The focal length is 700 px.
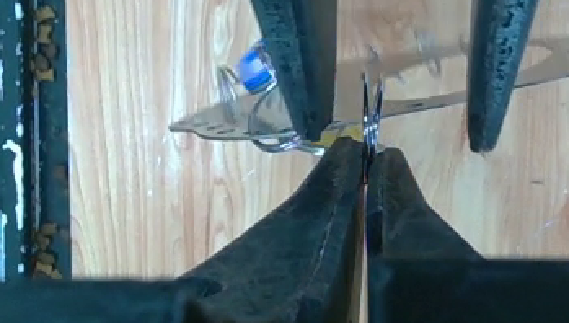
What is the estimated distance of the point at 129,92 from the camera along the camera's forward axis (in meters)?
0.36

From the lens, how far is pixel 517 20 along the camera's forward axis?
0.313 feet

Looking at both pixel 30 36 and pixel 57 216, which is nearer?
pixel 30 36

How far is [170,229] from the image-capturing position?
14.86 inches

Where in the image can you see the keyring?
(542, 61)

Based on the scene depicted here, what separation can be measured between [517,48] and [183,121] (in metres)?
0.28

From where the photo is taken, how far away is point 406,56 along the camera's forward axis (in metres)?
0.35

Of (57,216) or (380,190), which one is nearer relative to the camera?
(380,190)

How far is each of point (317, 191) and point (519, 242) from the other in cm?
28.9

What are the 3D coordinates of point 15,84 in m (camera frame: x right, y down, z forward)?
(-0.130, -0.039, 0.365)

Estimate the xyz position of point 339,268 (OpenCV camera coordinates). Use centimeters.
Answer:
(0.7, 1.2, 8.4)

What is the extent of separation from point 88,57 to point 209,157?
3.01 inches

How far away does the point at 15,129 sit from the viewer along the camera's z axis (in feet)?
1.21

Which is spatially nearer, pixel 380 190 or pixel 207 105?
pixel 380 190

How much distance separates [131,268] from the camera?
1.256 ft

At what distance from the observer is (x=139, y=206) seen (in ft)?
1.23

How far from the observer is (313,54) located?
0.11m
